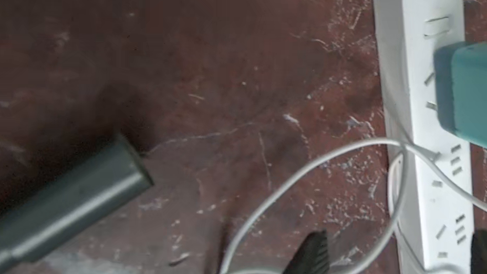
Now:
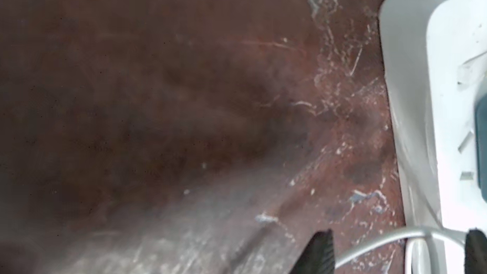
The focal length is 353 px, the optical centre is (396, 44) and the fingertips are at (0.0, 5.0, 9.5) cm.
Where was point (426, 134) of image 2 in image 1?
[402, 71]
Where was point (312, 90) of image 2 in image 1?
[326, 33]
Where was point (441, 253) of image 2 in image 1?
[412, 166]
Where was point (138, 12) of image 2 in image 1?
out of view
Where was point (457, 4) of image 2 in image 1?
out of view
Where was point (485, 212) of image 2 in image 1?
[446, 142]
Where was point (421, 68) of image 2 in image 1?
[398, 22]
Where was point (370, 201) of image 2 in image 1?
[362, 128]
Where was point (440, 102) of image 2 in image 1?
[411, 46]
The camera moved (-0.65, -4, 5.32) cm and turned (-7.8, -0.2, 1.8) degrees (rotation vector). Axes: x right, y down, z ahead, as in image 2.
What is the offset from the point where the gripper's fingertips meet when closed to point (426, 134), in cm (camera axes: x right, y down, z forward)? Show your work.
Match in image 1: (402, 71)
Lens distortion: small
With the camera's turn undone = (402, 71) rotated by (7.8, 0.2, -1.8) degrees = (403, 23)
Disparity in y = 23 - 134 = -111 px
Pixels from centre = 23 - 44 = -21 px
Depth = (focal length × move down - pixels from centre × move ahead) / disparity = (353 × (-4) - (-21) × 5.32) / (-111) = (-1412 - (-111.72)) / (-111) = -1300.28 / (-111) = 11.7 cm
Right of the camera ≈ 1.0 cm
Down from the camera ≈ 2.8 cm
From the fingertips = (right, down, depth) - fingertips = (1.0, 2.8, 11.7) - (0.0, 5.0, 9.5) = (1.0, -2.2, 2.2) cm
If I closed now, would that point be between the fingertips? no
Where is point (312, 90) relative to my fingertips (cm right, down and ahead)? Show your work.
Match in image 1: (326, 33)
Lens distortion: small
With the camera's turn undone = (326, 33) rotated by (7.8, 0.2, -1.8) degrees = (325, -13)
Disparity in y = -13 - 90 = -103 px
Pixels from centre = -13 - 44 = -57 px
Depth = (focal length × move down - pixels from centre × move ahead) / disparity = (353 × (-4) - (-57) × 5.32) / (-103) = (-1412 - (-303.24)) / (-103) = -1108.76 / (-103) = 10.8 cm
Right of the camera = (x - centre x) × depth / focal length = (312 - 396) × 10.8 / 353 = -2.6 cm
Down from the camera = (y - centre y) × depth / focal length = (90 - 44) × 10.8 / 353 = 1.4 cm
From the fingertips = (right, down, depth) - fingertips = (-2.6, 1.4, 10.8) - (0.0, 5.0, 9.5) = (-2.6, -3.6, 1.3) cm
If I closed now, would that point be between the fingertips? no
